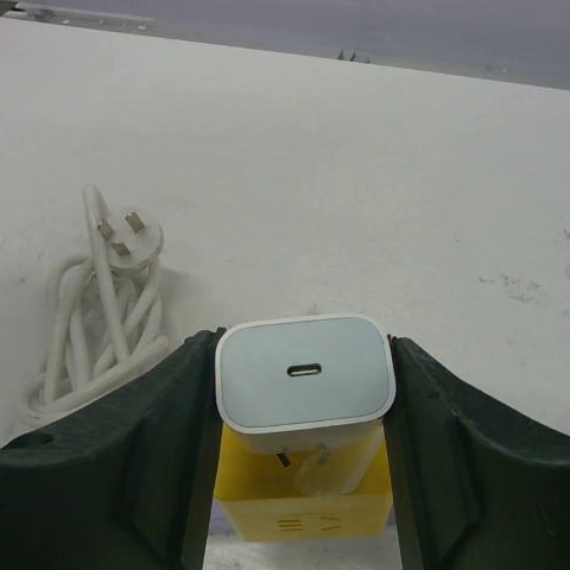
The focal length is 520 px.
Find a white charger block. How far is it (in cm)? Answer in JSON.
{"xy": [302, 368], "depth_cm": 12.4}
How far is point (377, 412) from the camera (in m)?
0.12
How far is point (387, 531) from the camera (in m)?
0.23
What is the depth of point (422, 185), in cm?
35.8
